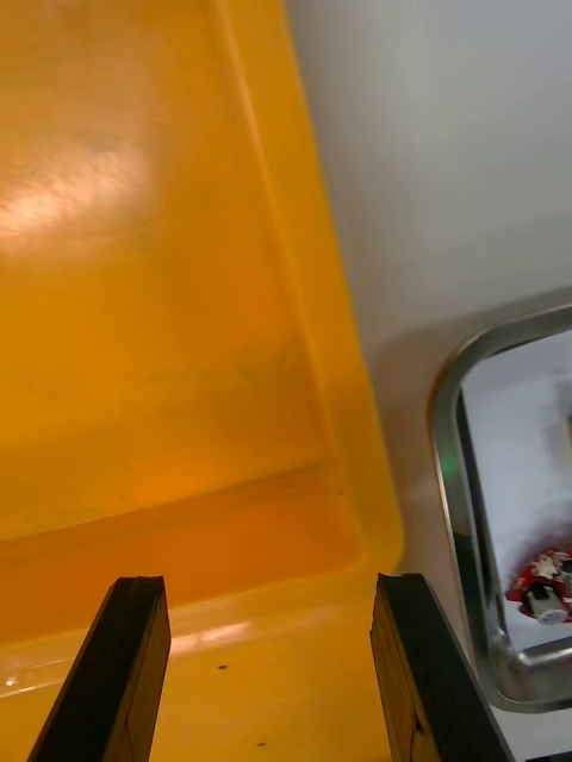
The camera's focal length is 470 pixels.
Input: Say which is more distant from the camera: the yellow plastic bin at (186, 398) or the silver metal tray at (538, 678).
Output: silver metal tray
